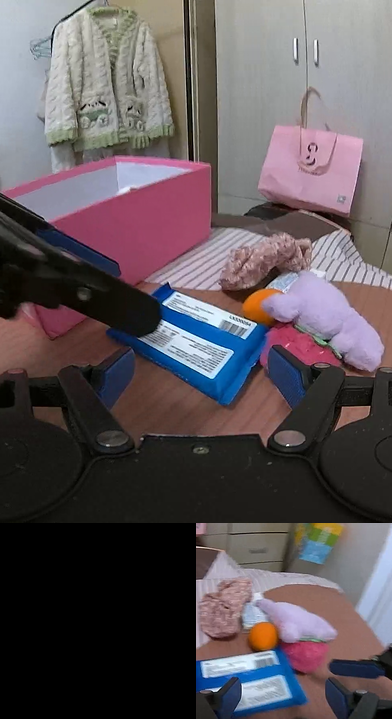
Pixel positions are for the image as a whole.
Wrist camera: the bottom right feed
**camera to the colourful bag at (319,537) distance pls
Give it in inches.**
30.0

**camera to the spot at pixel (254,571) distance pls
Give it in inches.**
21.1

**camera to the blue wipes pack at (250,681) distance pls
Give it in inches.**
9.1

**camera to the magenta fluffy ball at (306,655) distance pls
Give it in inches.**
10.3

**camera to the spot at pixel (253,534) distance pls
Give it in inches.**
42.2

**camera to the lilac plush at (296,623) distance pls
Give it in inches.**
10.7

